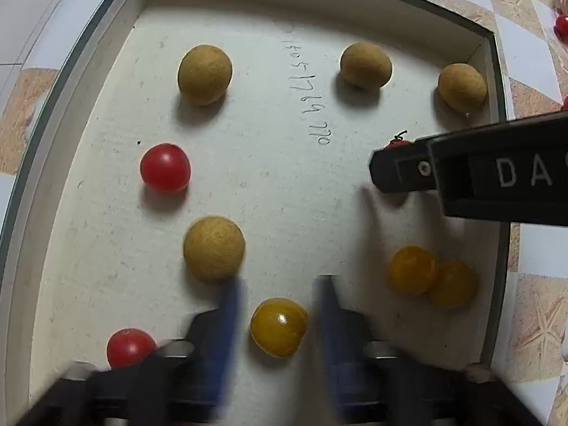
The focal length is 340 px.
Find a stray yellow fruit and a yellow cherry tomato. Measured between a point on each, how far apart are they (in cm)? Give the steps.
Stray yellow fruit: at (278, 325), depth ≈ 11.3 cm
Yellow cherry tomato: at (414, 270), depth ≈ 12.9 cm
Difference in the image plane ≈ 5.8 cm
Depth difference = 12.9 - 11.3 = 1.6 cm
Total distance = √(difference in the image plane² + depth difference²) = √(5.8² + 1.6²) = 6.0 cm
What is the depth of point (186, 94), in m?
0.140
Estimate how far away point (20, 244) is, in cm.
11.4
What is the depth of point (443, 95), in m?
0.161
